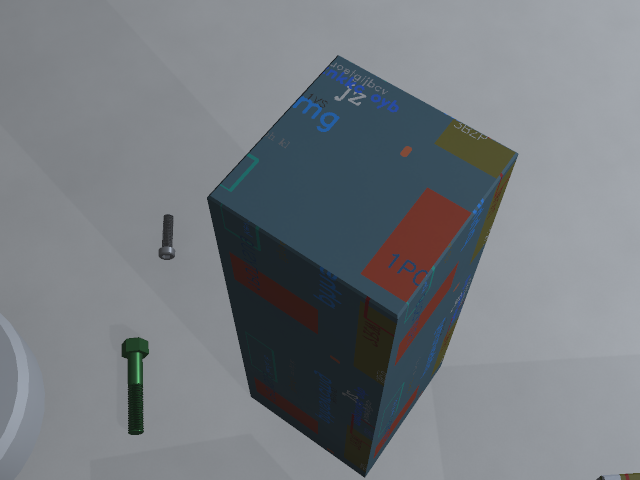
Question: Calculate the distance from the bolt at pixel (135,381) to the box at pixel (354,254).
Answer: About 21.6 centimetres.

Question: Tell me the distance from the viewpoint to the box at pixel (354,254).
Answer: I'd estimate 25.1 centimetres.

Question: Give me the range from the camera to pixel (266,360).
Answer: 36.2 centimetres or so.

Question: Of pixel (435,227) and the bolt at pixel (135,381), is the latter farther from the camera?
Answer: yep

Question: how far is it pixel (266,360) to pixel (435,227)
Answer: My estimate is 13.4 centimetres.

